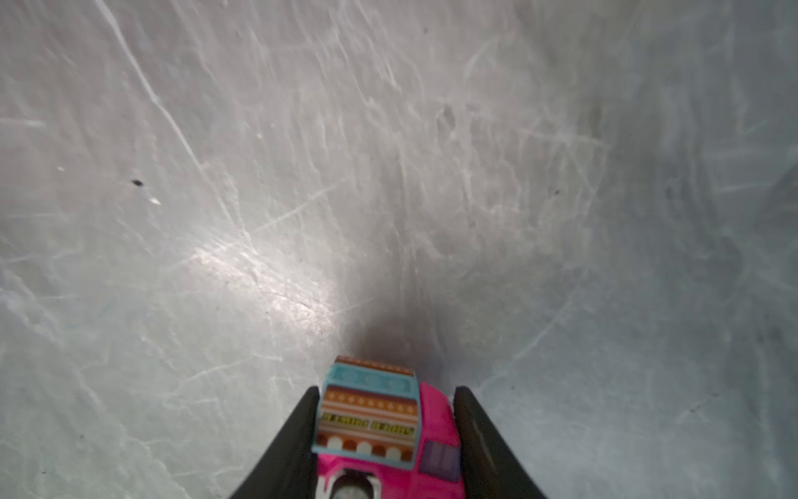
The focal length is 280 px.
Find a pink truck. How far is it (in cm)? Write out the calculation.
Location: (386, 440)
Opposite edges: (315, 427), (455, 427)
Apparent size = 455 − 315 = 140 px
Actual size ≈ 4.0 cm
Depth = focal length × actual size ÷ apparent size = 280 × 4.0 ÷ 140 = 8.0 cm
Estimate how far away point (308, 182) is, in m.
0.103
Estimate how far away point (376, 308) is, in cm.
11.1
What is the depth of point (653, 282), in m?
0.106
